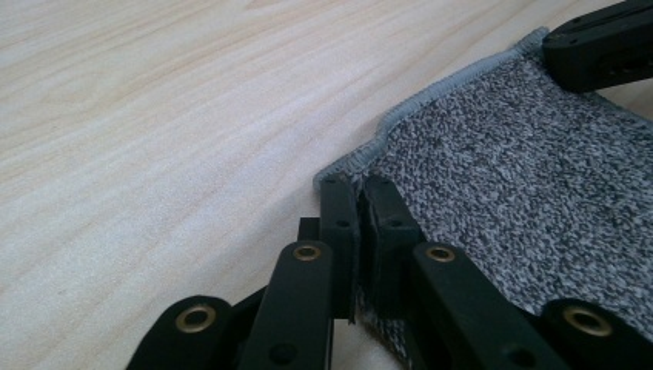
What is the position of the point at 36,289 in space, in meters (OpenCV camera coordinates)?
(-0.086, 0.031, 0.098)

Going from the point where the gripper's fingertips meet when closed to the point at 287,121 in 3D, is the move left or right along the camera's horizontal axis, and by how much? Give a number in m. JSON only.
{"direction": "left", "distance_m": 0.025}

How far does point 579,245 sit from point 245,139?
11.4cm

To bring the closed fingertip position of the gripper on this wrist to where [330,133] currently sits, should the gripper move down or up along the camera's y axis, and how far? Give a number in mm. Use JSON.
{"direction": "up", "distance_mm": 27}

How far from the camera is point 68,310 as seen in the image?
9.7cm

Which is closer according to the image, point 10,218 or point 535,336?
point 535,336

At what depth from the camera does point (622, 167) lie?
0.371 ft

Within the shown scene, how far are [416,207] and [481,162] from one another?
2.9 centimetres

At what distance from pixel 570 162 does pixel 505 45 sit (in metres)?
0.07

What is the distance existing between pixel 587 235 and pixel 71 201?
6.40 inches

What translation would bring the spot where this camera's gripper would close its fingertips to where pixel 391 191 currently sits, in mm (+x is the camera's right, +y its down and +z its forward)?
(8, -6, -25)

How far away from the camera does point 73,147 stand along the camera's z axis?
11.5 cm

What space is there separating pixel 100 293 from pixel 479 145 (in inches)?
5.11

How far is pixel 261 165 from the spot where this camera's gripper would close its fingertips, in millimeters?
37

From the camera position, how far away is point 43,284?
99mm

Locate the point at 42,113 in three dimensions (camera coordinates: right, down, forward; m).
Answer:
(-0.101, -0.026, 0.118)

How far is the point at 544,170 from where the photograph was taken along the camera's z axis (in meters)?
0.11

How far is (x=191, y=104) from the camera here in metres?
0.13

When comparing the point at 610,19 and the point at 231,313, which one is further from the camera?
the point at 610,19

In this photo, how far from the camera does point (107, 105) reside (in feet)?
0.40

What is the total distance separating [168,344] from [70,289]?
0.07 m

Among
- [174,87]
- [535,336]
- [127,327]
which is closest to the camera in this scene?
[535,336]

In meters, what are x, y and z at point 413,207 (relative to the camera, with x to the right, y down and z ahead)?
(0.026, 0.007, 0.101)

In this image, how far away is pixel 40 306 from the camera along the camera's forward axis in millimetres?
97

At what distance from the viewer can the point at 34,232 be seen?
10.4 centimetres

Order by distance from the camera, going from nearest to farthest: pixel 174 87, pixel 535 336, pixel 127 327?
pixel 535 336 < pixel 127 327 < pixel 174 87

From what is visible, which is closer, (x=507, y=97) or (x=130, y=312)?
(x=130, y=312)
